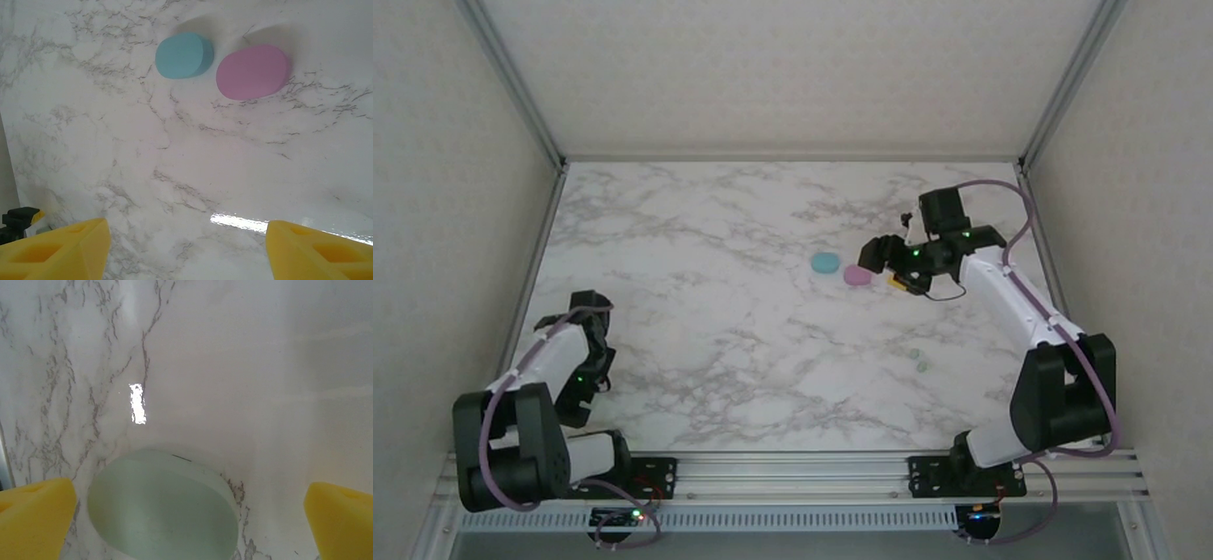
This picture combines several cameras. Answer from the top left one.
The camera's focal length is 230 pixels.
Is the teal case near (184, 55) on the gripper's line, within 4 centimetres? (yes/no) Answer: no
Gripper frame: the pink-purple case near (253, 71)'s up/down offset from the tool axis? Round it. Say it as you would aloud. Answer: up four centimetres
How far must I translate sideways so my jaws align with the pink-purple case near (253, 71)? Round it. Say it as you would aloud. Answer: right five centimetres
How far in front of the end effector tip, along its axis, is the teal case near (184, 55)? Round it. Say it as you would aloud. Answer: sixteen centimetres
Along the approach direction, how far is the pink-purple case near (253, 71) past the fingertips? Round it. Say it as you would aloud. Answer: twelve centimetres
